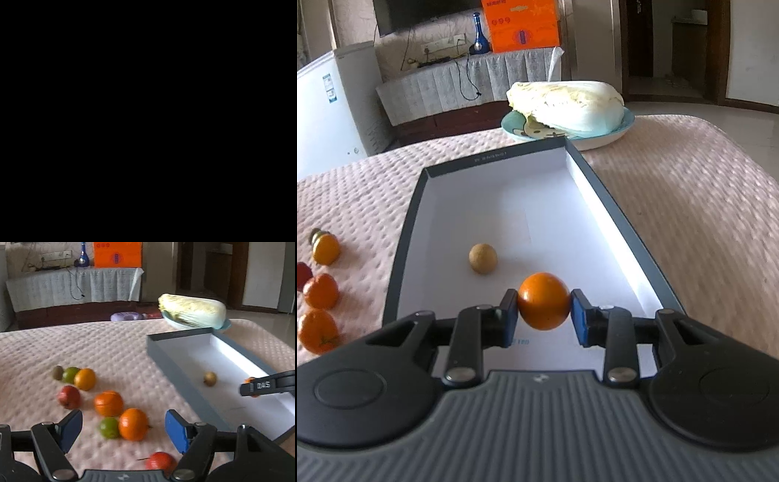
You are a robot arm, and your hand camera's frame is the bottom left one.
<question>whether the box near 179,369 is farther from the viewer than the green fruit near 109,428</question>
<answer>Yep</answer>
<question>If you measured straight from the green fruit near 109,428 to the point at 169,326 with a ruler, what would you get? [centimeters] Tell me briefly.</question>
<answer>The green fruit near 109,428 and the point at 169,326 are 39.5 cm apart.</answer>
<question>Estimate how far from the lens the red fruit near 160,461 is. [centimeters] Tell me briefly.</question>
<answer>From the viewpoint of this photo, the red fruit near 160,461 is 18.9 cm away.</answer>
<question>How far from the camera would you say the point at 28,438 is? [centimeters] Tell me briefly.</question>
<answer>From the lens, the point at 28,438 is about 8.2 cm away.</answer>
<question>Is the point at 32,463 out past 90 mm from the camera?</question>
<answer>Yep</answer>
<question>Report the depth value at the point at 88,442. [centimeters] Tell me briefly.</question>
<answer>The range from the camera to the point at 88,442 is 23.2 cm.</answer>
